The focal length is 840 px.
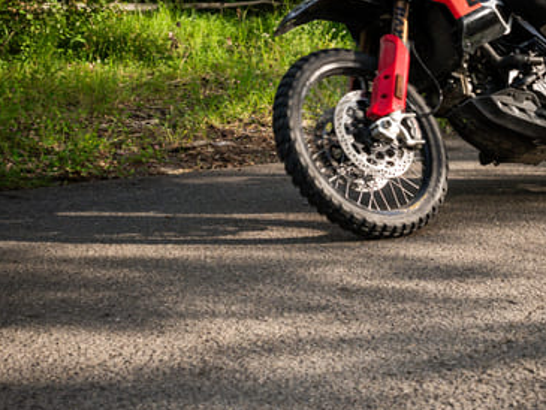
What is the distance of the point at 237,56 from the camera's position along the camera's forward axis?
9.92 metres

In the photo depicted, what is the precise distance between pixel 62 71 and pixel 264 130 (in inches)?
104

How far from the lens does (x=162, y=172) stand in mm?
6160

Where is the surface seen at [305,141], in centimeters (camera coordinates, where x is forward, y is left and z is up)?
(391, -16, 30)

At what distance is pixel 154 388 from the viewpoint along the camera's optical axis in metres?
2.57

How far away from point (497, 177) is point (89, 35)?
23.8 feet

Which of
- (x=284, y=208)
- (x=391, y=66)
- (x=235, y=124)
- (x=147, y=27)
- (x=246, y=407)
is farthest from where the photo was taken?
(x=147, y=27)

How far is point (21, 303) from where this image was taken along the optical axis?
341 centimetres

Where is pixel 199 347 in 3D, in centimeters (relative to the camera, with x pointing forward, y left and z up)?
(287, 23, -46)

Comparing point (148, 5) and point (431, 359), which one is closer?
point (431, 359)

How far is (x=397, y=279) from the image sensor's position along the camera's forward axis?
11.3 feet

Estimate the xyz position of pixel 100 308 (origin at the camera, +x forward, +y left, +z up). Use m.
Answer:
(3.30, 0.62, -0.38)

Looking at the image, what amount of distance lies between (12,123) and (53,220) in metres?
2.38

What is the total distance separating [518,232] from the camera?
407cm

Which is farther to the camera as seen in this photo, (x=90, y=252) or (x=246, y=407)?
(x=90, y=252)

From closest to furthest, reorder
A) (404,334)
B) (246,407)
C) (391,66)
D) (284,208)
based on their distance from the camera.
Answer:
(246,407) < (404,334) < (391,66) < (284,208)

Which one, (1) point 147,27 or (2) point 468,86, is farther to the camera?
(1) point 147,27

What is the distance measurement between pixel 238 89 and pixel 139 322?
17.8 feet

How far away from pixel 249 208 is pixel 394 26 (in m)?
1.40

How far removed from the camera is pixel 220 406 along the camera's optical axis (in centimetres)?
243

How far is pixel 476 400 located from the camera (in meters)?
2.35

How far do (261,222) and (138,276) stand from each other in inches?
39.1

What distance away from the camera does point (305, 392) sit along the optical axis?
2.48 meters
